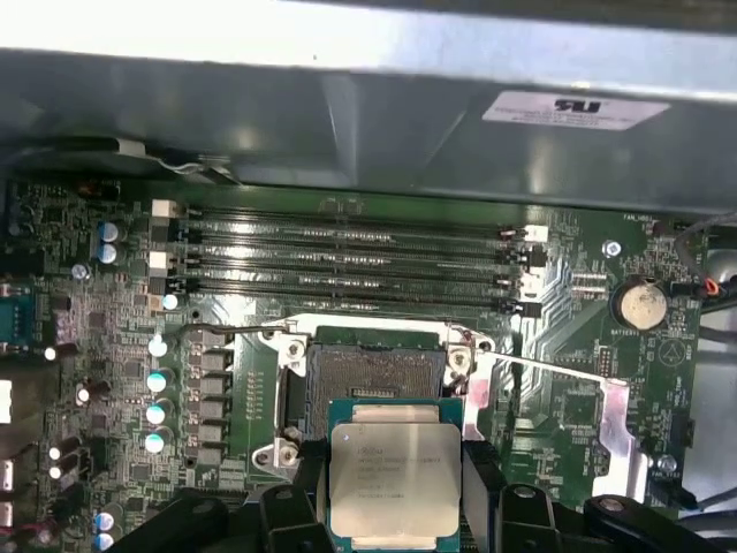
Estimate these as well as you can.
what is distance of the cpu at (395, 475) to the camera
14.4cm.
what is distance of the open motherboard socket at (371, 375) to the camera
19.8cm.
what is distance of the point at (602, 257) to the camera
20.2cm.
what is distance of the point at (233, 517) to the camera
10.6cm.
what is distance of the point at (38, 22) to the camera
4.8cm.
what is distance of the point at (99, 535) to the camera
19.6cm.
